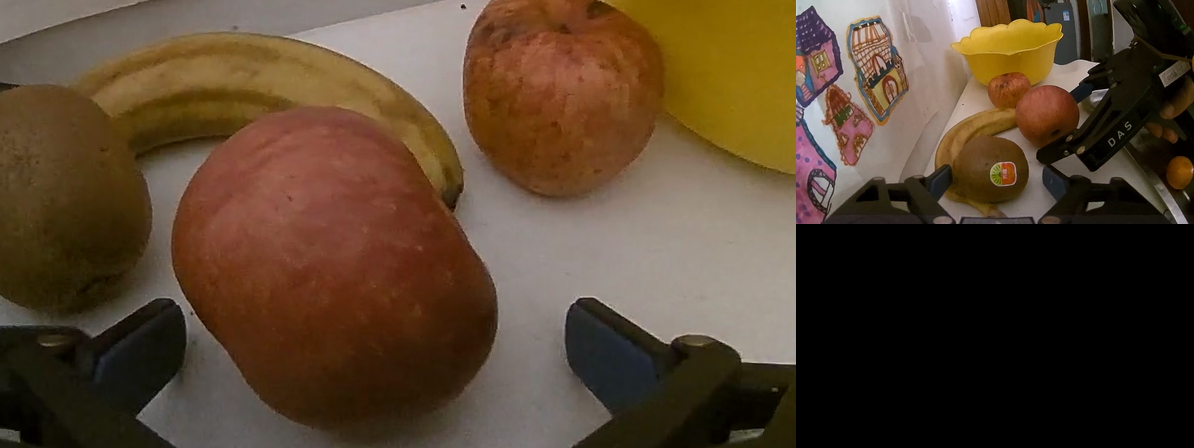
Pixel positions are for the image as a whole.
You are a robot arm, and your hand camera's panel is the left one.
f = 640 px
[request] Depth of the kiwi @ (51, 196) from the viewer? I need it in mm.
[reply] 138 millimeters.
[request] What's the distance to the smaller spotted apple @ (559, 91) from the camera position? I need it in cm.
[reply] 16 centimeters.
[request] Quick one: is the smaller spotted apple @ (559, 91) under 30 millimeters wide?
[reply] No.
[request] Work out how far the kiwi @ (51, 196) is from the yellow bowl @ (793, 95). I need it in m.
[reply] 0.20 meters.
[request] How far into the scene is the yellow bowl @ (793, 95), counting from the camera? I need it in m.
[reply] 0.15 meters.
